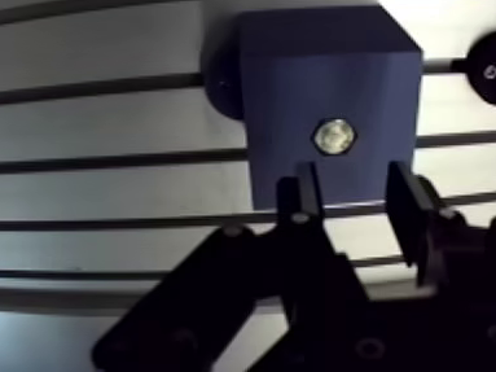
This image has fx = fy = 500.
- the bolt at column 333, row 134 z-depth: 20.8 cm
- the bolt at column 333, row 134 aperture needed: 1.6 cm
